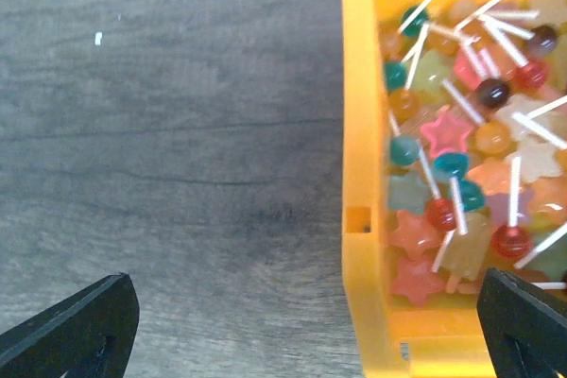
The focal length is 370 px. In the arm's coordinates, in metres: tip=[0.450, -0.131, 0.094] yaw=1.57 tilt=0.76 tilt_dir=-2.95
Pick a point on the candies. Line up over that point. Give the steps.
Candies: at (472, 176)
Going straight down, the gripper lands at: (341, 287)
Error right in the picture ~ 0.059 m
Error up in the picture ~ 0.044 m
Picture right, in the arm's axes = (cos(yaw), sin(yaw)) = (cos(1.57), sin(1.57)) = (0.001, 1.000)
Picture up, in the arm's axes = (-sin(yaw), cos(yaw)) = (-1.000, 0.001)
Move = error right * picture right + error up * picture up = 0.059 * (0.001, 1.000) + 0.044 * (-1.000, 0.001) = (-0.044, 0.059) m
New position = tip + move = (0.450, -0.131) + (-0.044, 0.059) = (0.406, -0.072) m
Distance to move = sqrt((-0.044)**2 + 0.059**2) = 0.074 m
Lined up before the move (within 0.02 m)? 0.074 >= 0.02, so no
